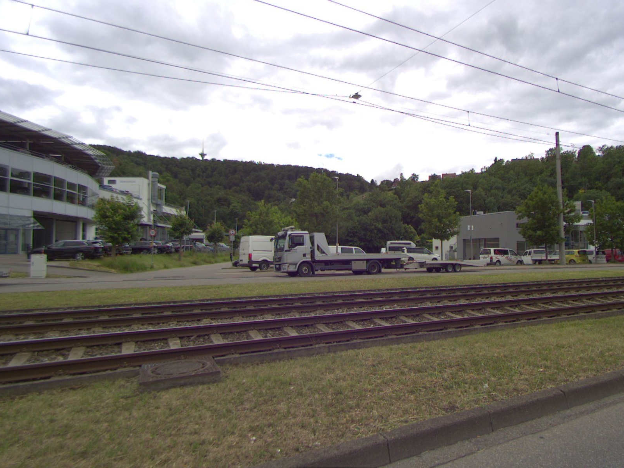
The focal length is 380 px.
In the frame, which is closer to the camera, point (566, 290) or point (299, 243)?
point (566, 290)

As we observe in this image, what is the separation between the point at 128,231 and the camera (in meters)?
29.5

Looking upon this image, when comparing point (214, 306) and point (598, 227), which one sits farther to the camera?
point (598, 227)

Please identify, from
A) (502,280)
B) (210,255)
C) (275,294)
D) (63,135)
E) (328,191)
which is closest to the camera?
(275,294)

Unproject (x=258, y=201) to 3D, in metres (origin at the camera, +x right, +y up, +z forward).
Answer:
(-4.95, 2.90, 36.48)

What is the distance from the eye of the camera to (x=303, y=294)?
11.0 m

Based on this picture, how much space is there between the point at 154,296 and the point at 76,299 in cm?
174

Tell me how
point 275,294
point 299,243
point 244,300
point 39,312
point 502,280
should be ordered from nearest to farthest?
point 39,312 → point 244,300 → point 275,294 → point 502,280 → point 299,243

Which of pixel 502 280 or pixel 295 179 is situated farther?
pixel 295 179

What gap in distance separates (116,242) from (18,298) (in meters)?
21.3

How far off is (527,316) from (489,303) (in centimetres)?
186

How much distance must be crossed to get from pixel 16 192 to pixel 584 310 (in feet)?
150

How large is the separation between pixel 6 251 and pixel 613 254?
65408 mm

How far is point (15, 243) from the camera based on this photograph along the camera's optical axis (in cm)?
4195

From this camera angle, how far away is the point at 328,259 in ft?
74.5

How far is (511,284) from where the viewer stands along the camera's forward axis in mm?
14219

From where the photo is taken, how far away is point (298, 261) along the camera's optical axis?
2182cm

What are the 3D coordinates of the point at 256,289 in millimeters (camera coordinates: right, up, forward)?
(-1673, -1607, 11777)

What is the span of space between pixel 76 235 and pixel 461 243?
184 ft

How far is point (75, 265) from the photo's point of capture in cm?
2684

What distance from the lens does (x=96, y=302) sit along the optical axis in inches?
386

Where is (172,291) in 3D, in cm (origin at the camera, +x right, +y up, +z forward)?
(-399, -158, 1137)

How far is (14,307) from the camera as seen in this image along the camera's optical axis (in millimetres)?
9138
